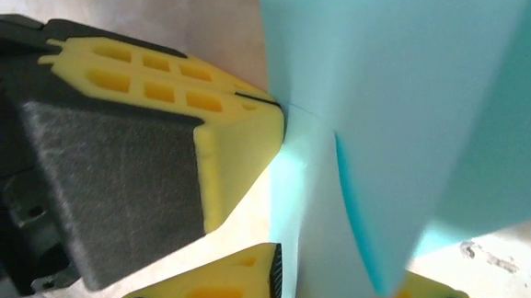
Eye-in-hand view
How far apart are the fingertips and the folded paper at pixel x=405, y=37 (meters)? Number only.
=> 0.062
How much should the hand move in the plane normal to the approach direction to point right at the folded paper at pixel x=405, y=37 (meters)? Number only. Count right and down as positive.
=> [0.025, -0.054]
